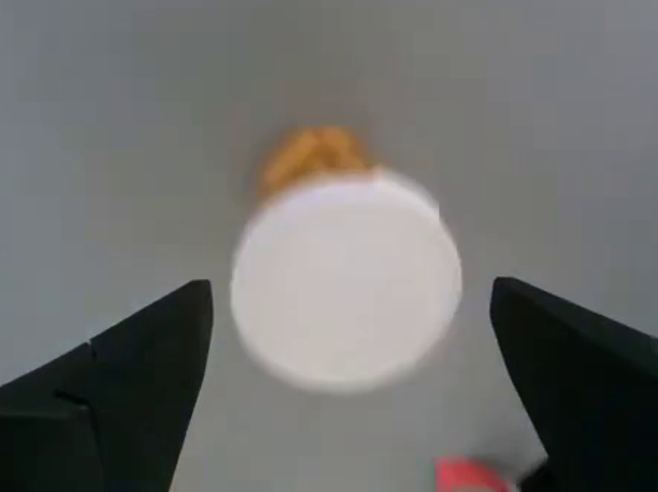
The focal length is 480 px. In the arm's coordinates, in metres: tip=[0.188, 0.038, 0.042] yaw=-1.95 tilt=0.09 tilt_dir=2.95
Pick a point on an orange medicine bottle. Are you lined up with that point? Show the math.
Orange medicine bottle: at (345, 274)
Where the gripper would land: (364, 307)
Error right in the image ≈ -0.005 m
Error up in the image ≈ 0.013 m
Image right, in the arm's axes = (cos(yaw), sin(yaw)) = (cos(-1.95), sin(-1.95)) = (-0.370, -0.929)
Image up, in the arm's axes = (-sin(yaw), cos(yaw)) = (0.929, -0.370)
Move = error right * image right + error up * image up = -0.005 * (-0.370, -0.929) + 0.013 * (0.929, -0.370) = (0.014, 0.000) m
New position = tip + move = (0.188, 0.038) + (0.014, 0.000) = (0.202, 0.038) m
Distance to move = sqrt(0.014^2 + 0.000^2) = 0.014 m
Lined up (within 0.02 m)? 0.014 < 0.02, so yes
